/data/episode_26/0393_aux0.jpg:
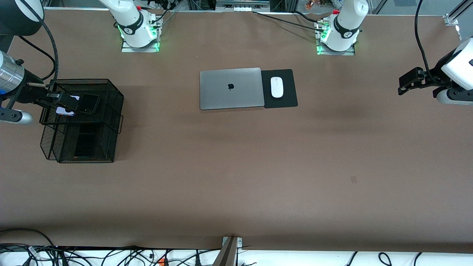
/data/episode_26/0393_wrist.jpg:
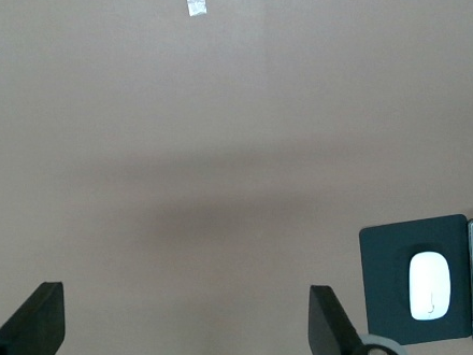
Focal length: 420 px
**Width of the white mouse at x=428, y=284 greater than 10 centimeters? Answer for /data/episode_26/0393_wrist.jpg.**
Nope.

